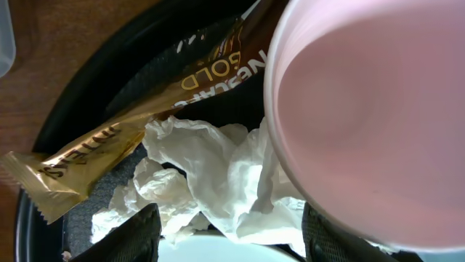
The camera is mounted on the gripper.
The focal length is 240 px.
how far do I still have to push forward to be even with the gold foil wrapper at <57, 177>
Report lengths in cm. 2.4 cm
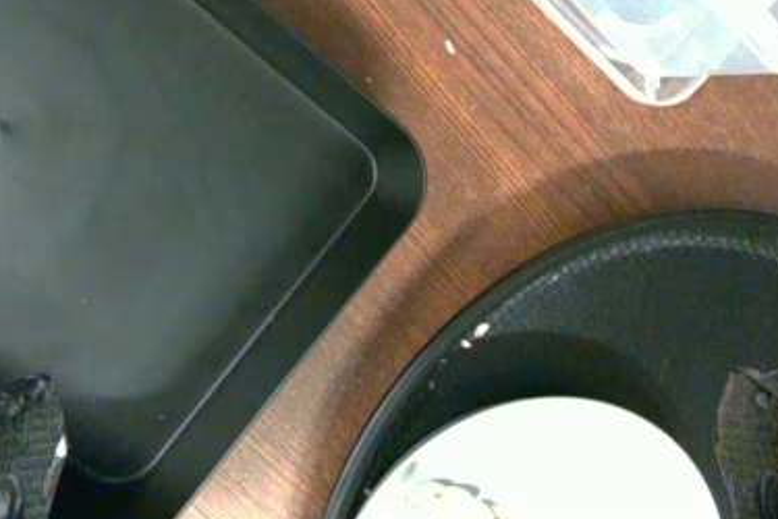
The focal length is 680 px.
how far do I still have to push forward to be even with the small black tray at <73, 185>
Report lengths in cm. 15.3 cm
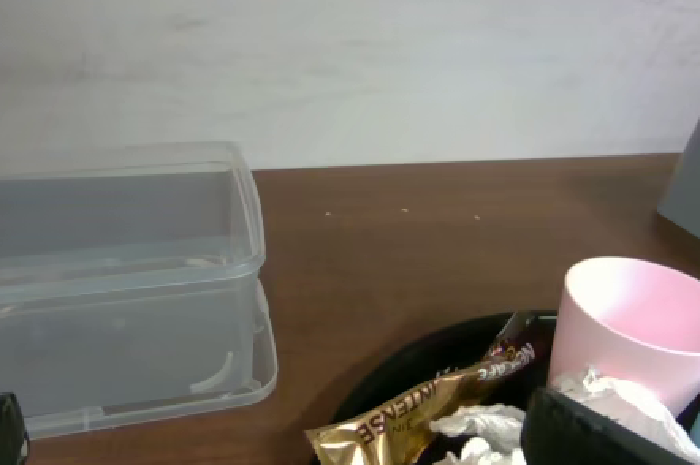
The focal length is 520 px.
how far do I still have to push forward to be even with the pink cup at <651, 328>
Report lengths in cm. 16.6 cm
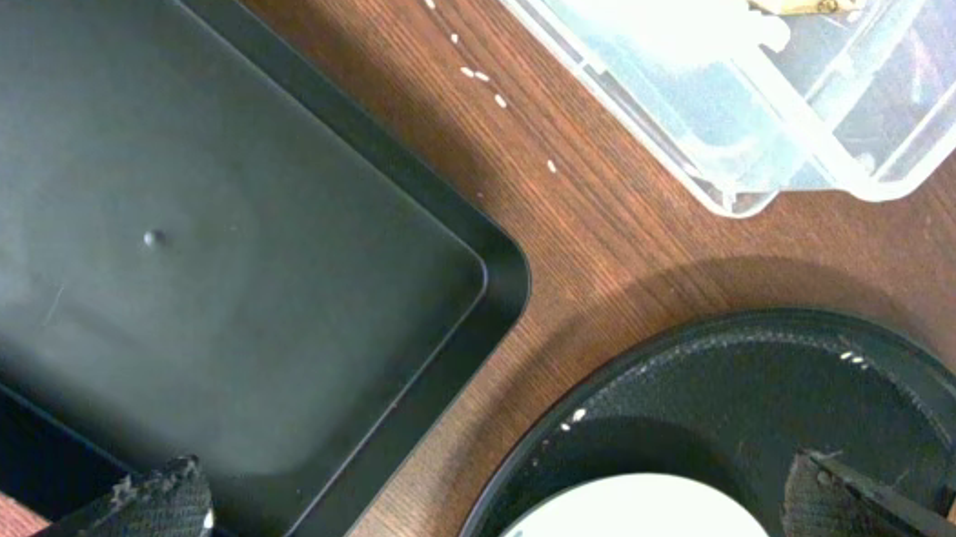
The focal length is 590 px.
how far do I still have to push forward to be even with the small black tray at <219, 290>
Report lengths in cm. 15.4 cm
